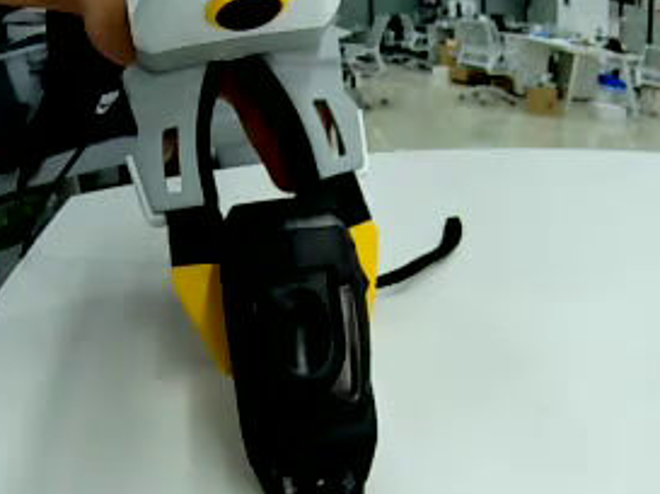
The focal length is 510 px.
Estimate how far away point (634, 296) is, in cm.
26.6
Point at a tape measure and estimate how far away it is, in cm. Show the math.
Position in the image: (303, 349)
Edge pixels: (233, 378), (370, 360)
Size in the image = √((370 − 233)² + (378 − 360)²) = 138 px
True size ≈ 4.5 cm
Depth = focal length × true size / size in the image = 510 × 4.5 / 138 = 16.6 cm
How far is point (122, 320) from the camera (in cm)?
27.7
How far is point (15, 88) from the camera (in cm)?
95.9
